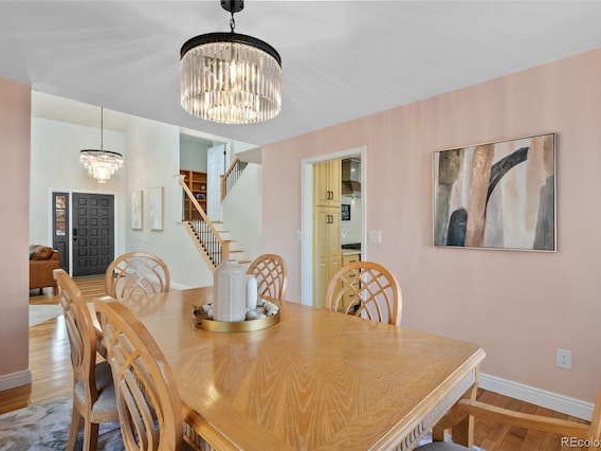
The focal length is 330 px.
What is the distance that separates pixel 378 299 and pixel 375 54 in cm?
206

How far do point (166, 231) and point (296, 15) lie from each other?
5862 mm

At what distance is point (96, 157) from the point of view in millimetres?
6029

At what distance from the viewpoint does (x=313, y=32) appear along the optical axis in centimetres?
183

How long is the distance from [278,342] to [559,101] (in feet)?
7.73

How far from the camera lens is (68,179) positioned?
748cm

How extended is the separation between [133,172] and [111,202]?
1100 mm

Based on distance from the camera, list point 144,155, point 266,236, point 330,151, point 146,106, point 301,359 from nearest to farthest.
point 301,359, point 146,106, point 330,151, point 266,236, point 144,155

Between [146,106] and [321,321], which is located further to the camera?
[146,106]

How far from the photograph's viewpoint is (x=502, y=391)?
240 cm

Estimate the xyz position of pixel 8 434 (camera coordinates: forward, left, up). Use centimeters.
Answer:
(180, 164, -118)

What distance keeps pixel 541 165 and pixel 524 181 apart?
0.44ft

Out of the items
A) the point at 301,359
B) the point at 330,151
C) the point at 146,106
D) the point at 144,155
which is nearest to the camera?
the point at 301,359

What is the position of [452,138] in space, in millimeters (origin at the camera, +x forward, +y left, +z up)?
(2653, -1207, 696)

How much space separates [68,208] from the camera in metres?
7.51

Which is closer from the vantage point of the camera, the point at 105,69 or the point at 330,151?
the point at 105,69

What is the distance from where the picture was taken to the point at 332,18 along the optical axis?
67.4 inches

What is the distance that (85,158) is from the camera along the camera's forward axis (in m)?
6.05

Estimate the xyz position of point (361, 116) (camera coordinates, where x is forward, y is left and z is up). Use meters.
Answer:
(3.25, -0.60, 1.07)

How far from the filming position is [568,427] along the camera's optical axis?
89cm

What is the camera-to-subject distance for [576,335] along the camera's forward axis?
2.13 metres

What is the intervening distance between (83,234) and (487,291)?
846 centimetres
